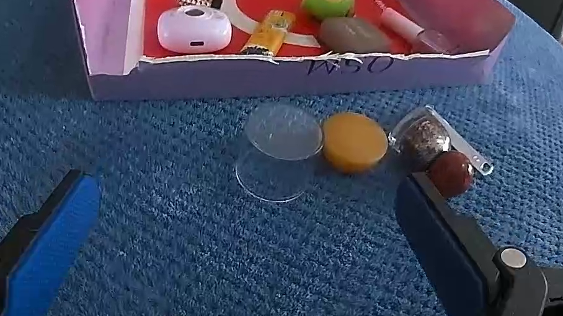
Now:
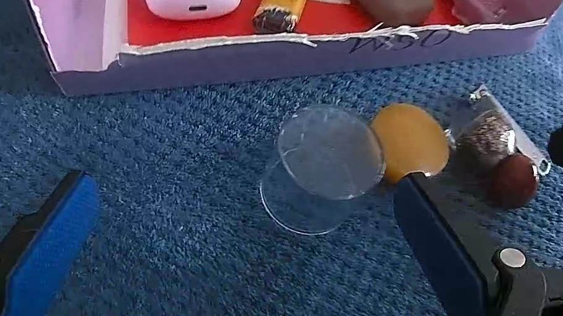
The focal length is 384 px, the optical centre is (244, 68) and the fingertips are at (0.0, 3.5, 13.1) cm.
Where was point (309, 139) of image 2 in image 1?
[269, 123]
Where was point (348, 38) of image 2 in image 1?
[304, 59]
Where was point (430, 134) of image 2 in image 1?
[371, 133]
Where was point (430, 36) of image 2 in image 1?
[374, 61]
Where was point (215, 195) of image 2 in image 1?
[201, 170]
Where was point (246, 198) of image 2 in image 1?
[224, 173]
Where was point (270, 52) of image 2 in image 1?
[246, 69]
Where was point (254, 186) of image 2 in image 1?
[231, 166]
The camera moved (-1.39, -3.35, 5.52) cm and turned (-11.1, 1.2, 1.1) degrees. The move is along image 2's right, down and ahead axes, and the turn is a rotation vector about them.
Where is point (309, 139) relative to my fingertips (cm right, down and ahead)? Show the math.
Same point in image 1: (269, 123)
Lens distortion: small
With the camera's turn undone = (269, 123) rotated by (11.1, -1.2, -1.1) degrees = (261, 48)
Disparity in y = 48 − 139 = -91 px
Pixels from centre = 48 − 68 = -20 px
Depth = (focal length × move down − pixels from centre × move ahead) ÷ disparity = (384 × (-3.35) − (-20) × 5.52) ÷ (-91) = (-1286.4 − (-110.4)) ÷ (-91) = -1176 ÷ (-91) = 12.9 cm
Right of the camera = (x − centre x) × depth ÷ focal length = (309 − 244) × 12.9 ÷ 384 = 2.2 cm
Down from the camera = (y − centre y) × depth ÷ focal length = (139 − 68) × 12.9 ÷ 384 = 2.4 cm
Offset = (right, down, depth) − fingertips = (2.2, 2.4, 12.9) − (0.0, 3.5, 13.1) = (2.2, -1.1, -0.2) cm
Between the fingers? maybe
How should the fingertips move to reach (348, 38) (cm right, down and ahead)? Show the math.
Same point in image 1: (304, 59)
Lens distortion: small
With the camera's turn undone = (304, 59) rotated by (11.1, -1.2, -1.1) degrees = (296, -18)
Disparity in y = -18 − 38 = -56 px
Pixels from centre = -18 − 68 = -86 px
Depth = (focal length × move down − pixels from centre × move ahead) ÷ disparity = (384 × (-3.35) − (-86) × 5.52) ÷ (-56) = (-1286.4 − (-474.72)) ÷ (-56) = -811.68 ÷ (-56) = 14.5 cm
Right of the camera ≈ 4.1 cm
Down from the camera ≈ -1.2 cm
Offset = (right, down, depth) − fingertips = (4.1, -1.2, 14.5) − (0.0, 3.5, 13.1) = (4.1, -4.7, 1.4) cm
Between the fingers? no
